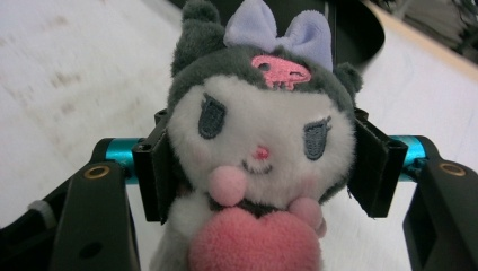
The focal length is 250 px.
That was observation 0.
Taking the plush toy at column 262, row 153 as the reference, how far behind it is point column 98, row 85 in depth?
12.7 centimeters.
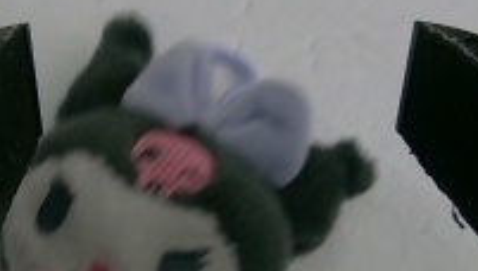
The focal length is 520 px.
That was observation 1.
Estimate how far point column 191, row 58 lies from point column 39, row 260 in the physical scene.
6.0 centimeters.
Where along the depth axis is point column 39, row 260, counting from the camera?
11.5 centimeters.
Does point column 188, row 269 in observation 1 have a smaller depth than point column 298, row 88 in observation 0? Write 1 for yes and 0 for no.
0
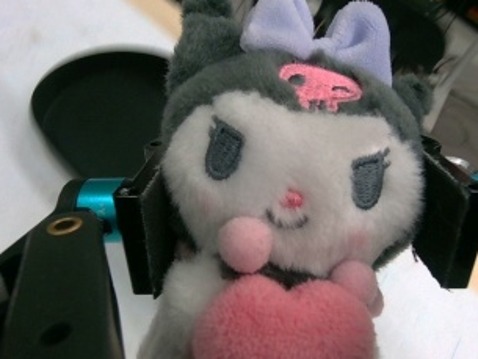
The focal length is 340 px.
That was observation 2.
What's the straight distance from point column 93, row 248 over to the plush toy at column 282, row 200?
3.9 centimeters.
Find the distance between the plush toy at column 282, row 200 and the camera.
7.4 centimeters.
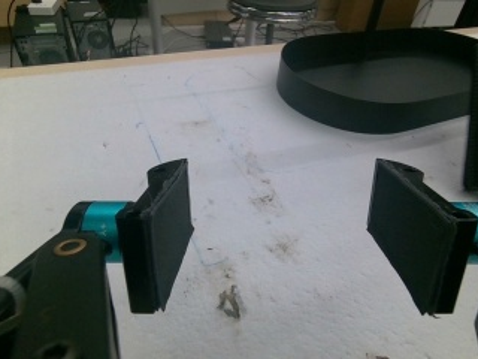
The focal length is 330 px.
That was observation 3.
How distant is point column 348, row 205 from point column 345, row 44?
25.3 centimeters.
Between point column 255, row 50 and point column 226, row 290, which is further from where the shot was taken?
Point column 255, row 50.
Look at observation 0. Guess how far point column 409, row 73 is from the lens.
27.6 centimeters.
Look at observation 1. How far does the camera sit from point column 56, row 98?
16.4 centimeters.
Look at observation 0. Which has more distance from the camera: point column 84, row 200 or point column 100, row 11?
Point column 100, row 11.
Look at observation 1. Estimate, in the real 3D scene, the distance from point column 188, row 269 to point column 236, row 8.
11.2 centimeters.
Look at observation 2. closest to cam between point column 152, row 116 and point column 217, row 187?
Point column 217, row 187.
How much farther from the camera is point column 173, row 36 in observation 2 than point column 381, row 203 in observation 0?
33.5 centimeters.
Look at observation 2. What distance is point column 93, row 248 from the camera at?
6.6 centimeters.
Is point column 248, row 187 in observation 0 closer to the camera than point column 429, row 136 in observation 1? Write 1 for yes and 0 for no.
1
